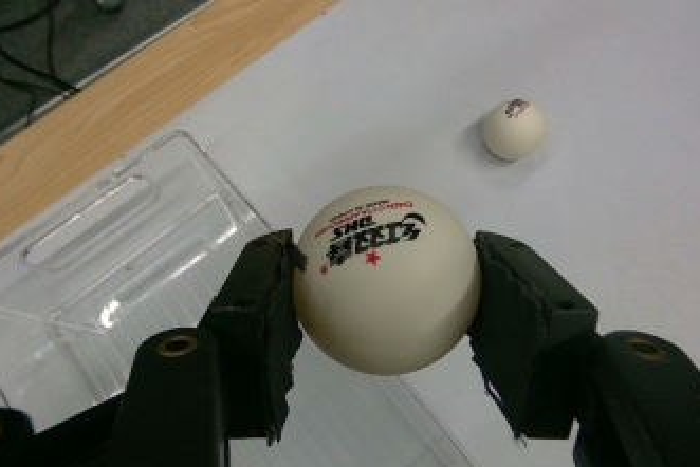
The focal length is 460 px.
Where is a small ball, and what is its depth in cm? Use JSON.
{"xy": [512, 129], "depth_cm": 29.4}
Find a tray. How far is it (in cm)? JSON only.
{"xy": [91, 307], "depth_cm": 31.0}
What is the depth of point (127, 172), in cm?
34.3
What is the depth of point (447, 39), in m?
0.360
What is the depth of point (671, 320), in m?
0.285
